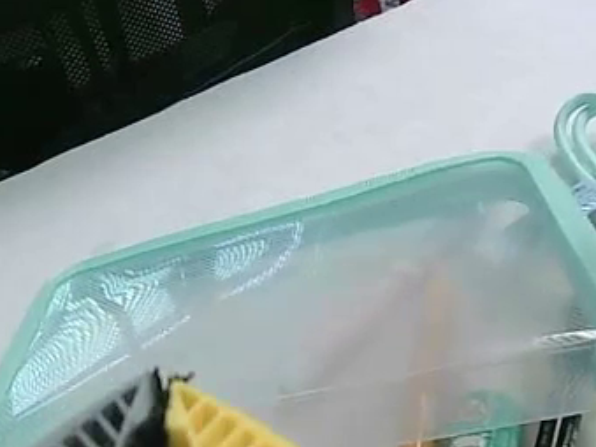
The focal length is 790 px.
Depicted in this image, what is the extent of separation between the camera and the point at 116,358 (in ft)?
1.041

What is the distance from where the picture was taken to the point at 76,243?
39.3 cm

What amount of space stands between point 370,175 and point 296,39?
1.038 feet

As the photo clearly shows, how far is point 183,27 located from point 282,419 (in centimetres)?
40.5

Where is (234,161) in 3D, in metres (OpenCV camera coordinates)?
(-0.033, -0.033, 0.421)

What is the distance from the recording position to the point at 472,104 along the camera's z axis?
0.411 metres

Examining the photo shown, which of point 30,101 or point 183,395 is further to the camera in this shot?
point 30,101

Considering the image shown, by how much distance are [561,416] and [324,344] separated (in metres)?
0.089

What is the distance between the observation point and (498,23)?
47.4 cm

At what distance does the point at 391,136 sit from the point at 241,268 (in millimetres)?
110

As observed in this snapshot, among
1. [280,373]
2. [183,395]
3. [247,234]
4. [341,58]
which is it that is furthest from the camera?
[341,58]

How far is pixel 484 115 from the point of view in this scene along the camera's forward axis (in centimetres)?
40.1

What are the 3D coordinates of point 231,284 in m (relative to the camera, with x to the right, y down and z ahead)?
(-0.029, 0.026, 0.340)

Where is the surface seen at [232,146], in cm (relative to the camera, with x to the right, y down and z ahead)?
(-3.5, -4.2, 43.3)

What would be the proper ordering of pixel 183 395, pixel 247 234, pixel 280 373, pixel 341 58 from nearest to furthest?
1. pixel 183 395
2. pixel 280 373
3. pixel 247 234
4. pixel 341 58

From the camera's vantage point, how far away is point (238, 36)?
632mm

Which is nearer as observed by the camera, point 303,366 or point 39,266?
point 303,366

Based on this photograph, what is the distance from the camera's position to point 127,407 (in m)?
0.125

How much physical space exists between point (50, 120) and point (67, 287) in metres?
0.258

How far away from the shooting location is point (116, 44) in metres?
0.582

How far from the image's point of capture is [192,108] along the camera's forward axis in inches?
18.94

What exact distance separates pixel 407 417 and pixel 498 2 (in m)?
0.318

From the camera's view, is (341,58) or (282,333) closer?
(282,333)
